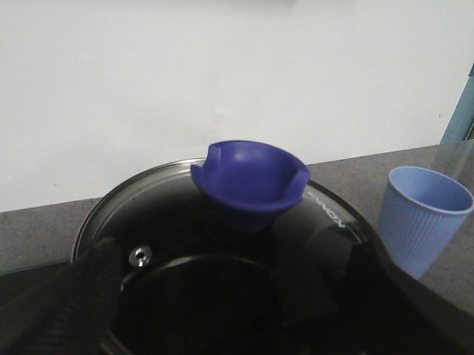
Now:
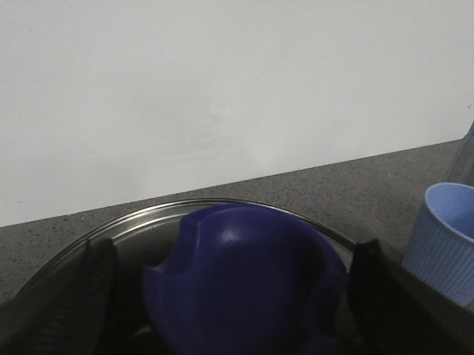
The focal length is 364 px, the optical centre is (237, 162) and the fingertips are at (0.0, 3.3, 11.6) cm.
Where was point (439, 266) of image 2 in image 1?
[401, 231]
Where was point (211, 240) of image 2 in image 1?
[228, 159]
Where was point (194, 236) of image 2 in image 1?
[217, 155]
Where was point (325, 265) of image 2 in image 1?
[297, 170]
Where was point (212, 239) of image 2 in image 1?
[228, 158]
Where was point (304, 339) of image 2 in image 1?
[280, 199]
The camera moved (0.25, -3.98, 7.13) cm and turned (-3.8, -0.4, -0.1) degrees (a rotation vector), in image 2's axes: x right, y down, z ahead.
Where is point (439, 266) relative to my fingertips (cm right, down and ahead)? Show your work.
Same point in image 1: (401, 231)
Lens distortion: small
Without the rotation = (401, 231) rotated by (3.8, 0.4, 0.1) degrees = (402, 207)
Disparity in y = 207 - 266 = -59 px
Pixels from centre = 207 - 162 = 45 px
Depth = (focal length * move down - pixels from centre * move ahead) / disparity = (364 * (-3.98) - 45 * 7.13) / (-59) = (-1448.72 - 320.85) / (-59) = -1769.57 / (-59) = 30.0 cm
Right of the camera ~ 16.4 cm
Down from the camera ~ 8.5 cm
Offset = (right, down, depth) - fingertips = (16.4, 8.5, 30.0) - (0.0, 3.3, 11.6) = (16.4, 5.2, 18.4) cm
If I closed now, would that point be between the fingertips? no
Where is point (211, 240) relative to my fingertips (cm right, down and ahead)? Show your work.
Same point in image 1: (228, 159)
Lens distortion: small
Without the rotation = (228, 159) rotated by (3.8, 0.4, 0.1) degrees = (231, 135)
Disparity in y = 135 - 240 = -105 px
Pixels from centre = 135 - 162 = -27 px
Depth = (focal length * move down - pixels from centre * move ahead) / disparity = (364 * (-3.98) - (-27) * 7.13) / (-105) = (-1448.72 - (-192.51)) / (-105) = -1256.21 / (-105) = 12.0 cm
Right of the camera = (x - centre x) * depth / focal length = (211 - 237) * 12.0 / 364 = -0.9 cm
Down from the camera = (y - centre y) * depth / focal length = (240 - 162) * 12.0 / 364 = 2.6 cm
Offset = (right, down, depth) - fingertips = (-0.9, 2.6, 12.0) - (0.0, 3.3, 11.6) = (-0.9, -0.7, 0.4) cm
If I closed now, would that point be between the fingertips? maybe
